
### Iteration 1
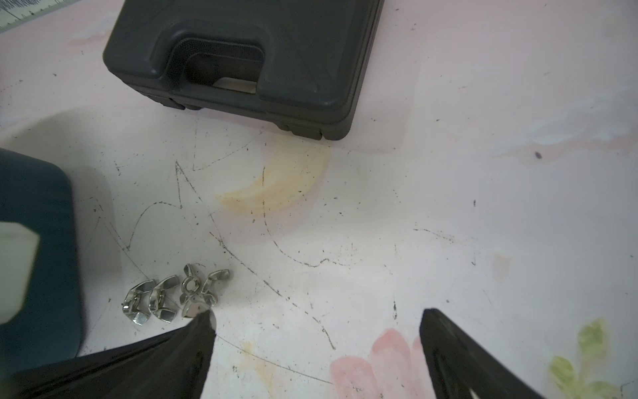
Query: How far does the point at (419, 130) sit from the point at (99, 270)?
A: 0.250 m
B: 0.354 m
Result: B
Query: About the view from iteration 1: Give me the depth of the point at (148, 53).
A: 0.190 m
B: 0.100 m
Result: A
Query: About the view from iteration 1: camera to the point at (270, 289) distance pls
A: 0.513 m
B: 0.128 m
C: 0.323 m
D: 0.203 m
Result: D

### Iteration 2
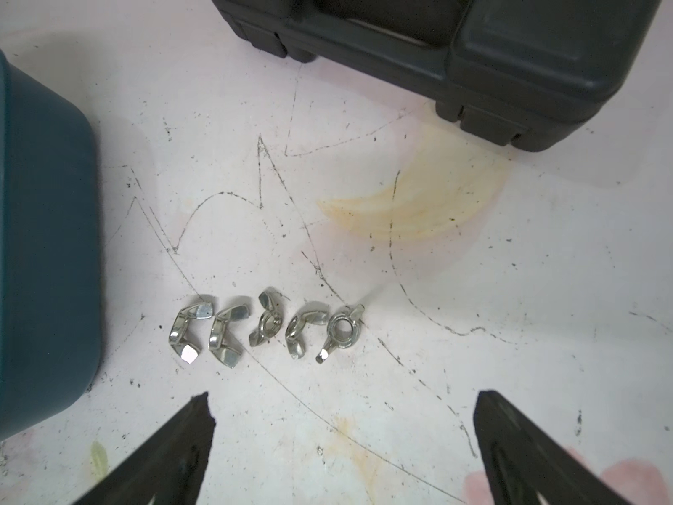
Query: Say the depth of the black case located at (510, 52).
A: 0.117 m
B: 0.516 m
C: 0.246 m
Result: A
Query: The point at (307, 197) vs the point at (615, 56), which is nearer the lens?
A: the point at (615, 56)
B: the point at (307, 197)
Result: A
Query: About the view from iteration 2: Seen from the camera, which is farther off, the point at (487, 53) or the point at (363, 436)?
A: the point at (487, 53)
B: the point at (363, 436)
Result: B

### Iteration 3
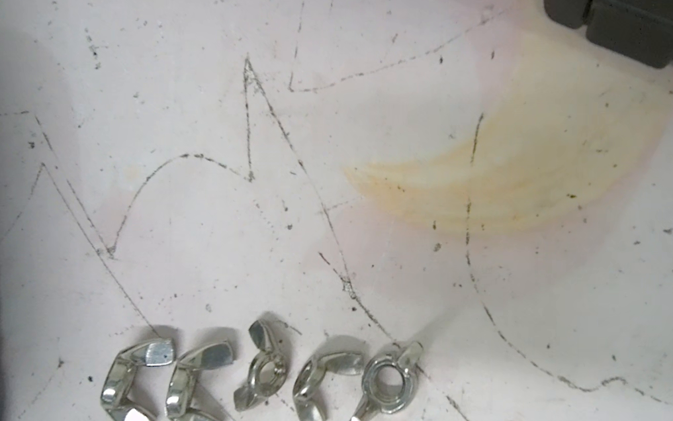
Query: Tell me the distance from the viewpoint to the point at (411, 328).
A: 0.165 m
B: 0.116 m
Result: A
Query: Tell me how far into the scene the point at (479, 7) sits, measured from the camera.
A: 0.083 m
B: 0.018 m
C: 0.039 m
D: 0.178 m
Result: D

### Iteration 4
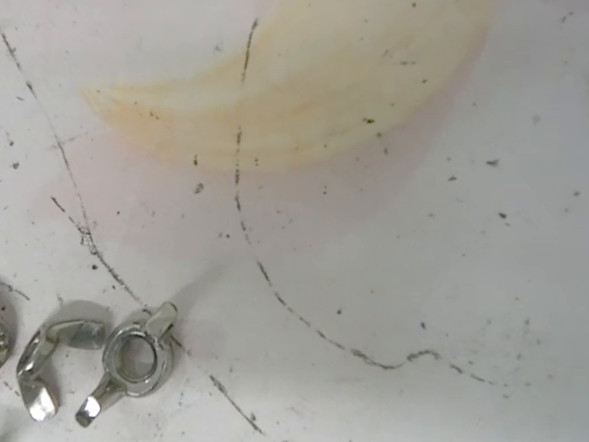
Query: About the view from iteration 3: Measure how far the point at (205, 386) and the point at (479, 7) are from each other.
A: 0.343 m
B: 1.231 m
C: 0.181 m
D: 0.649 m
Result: C
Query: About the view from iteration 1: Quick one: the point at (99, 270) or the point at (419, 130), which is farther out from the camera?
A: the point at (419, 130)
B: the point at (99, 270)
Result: B
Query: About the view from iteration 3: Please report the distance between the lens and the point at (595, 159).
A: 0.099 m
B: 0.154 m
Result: B
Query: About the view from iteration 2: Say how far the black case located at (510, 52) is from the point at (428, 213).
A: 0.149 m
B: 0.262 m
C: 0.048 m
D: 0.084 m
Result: D
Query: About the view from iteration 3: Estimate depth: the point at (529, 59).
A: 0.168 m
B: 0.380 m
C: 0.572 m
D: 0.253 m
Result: A
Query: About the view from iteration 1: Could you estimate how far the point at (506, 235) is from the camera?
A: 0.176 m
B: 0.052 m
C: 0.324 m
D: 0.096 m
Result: A
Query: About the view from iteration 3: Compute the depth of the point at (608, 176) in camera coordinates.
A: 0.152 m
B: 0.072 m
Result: A
